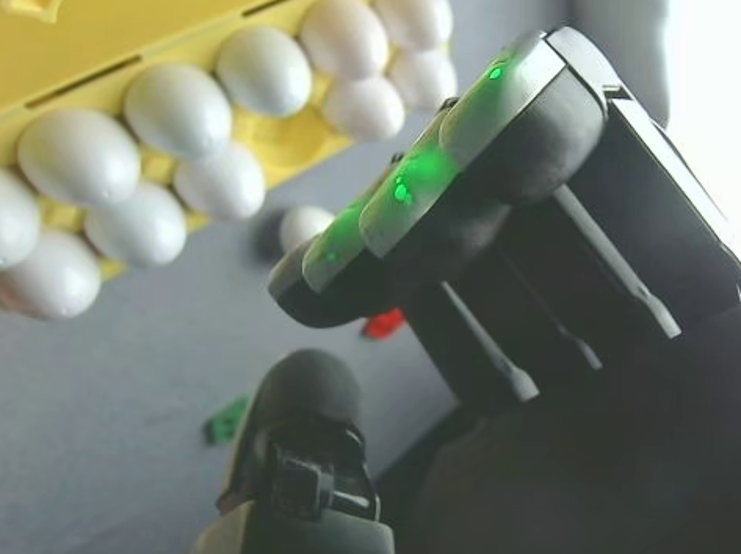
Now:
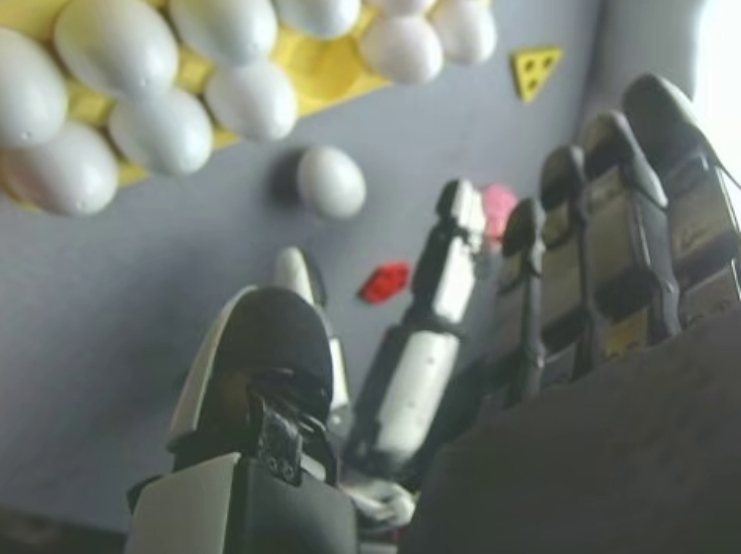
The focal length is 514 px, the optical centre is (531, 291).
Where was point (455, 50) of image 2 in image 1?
[416, 101]
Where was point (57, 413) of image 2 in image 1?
[81, 486]
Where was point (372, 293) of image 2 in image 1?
[374, 329]
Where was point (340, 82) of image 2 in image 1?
[308, 147]
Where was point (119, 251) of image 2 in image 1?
[118, 332]
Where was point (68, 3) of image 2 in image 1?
[26, 128]
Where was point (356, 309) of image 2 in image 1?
[361, 345]
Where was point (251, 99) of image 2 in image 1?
[217, 184]
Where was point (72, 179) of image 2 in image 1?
[54, 288]
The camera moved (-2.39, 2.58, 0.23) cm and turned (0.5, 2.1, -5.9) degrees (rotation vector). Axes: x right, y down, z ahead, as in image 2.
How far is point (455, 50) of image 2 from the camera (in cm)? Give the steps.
Match in image 1: (416, 101)
Lens distortion: small
Without the rotation = (416, 101) rotated by (-0.5, -2.1, 5.9) degrees = (417, 93)
Parallax in y = 93 - 50 = 43 px
Pixels from centre = 93 - 291 = -198 px
Depth = (focal length * move down - pixels from centre * move ahead) / parallax = (514 * 2.58 - (-198) * 0.23) / 43 = (1326.12 - (-45.54)) / 43 = 1371.66 / 43 = 31.9 cm
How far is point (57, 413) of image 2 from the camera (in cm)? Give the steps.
Match in image 1: (81, 486)
Lens distortion: too large to triangulate
Estimated depth ≈ 37.1 cm
